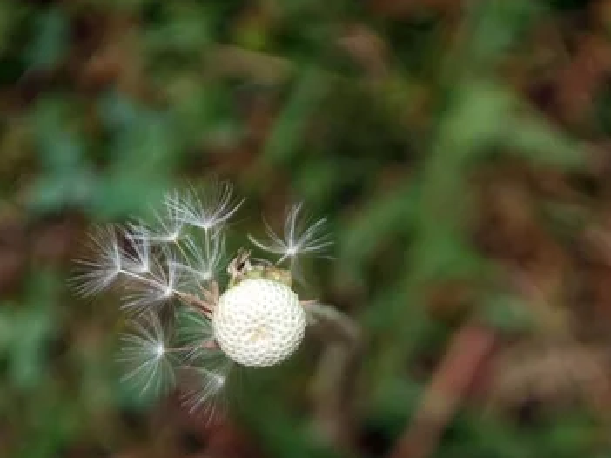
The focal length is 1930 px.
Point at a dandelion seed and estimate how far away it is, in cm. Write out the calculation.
Pixel: (202, 296)
Opposite edges: (73, 289), (300, 300)
Size in pixels = sqrt((300 - 73)^2 + (300 - 289)^2) = 227 px
Real size: about 3.1 cm
Distance = focal length * real size / size in pixels = 1930 * 3.1 / 227 = 26.4 cm
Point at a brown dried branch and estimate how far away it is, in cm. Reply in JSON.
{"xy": [436, 410], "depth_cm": 34.8}
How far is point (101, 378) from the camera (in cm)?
35.0
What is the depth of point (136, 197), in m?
0.335
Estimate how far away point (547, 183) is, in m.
0.350
